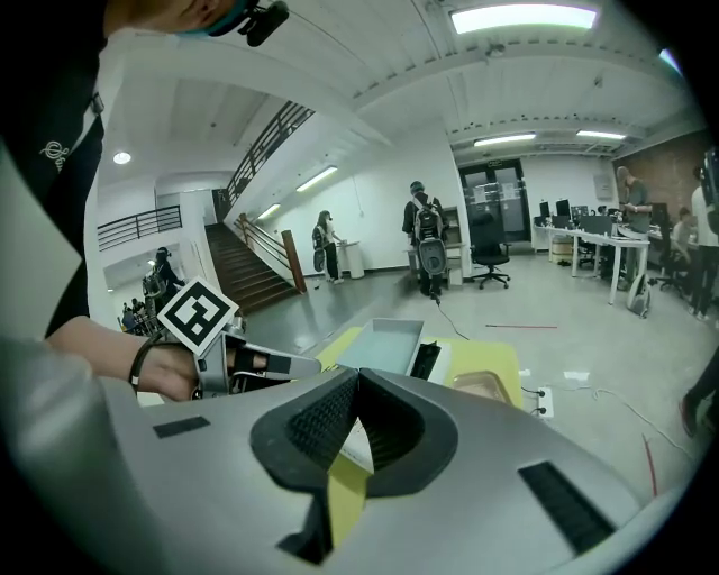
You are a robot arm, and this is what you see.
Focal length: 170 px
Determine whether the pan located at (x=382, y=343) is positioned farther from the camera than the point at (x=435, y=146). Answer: No
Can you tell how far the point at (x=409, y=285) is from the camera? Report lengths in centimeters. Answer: 299.4 centimeters
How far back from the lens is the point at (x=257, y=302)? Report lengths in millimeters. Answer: 2882 millimeters
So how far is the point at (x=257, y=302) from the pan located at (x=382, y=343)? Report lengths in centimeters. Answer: 311.7 centimeters
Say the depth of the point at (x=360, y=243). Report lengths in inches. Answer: 148.4 inches
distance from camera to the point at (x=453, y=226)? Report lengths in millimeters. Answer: 2447 millimeters
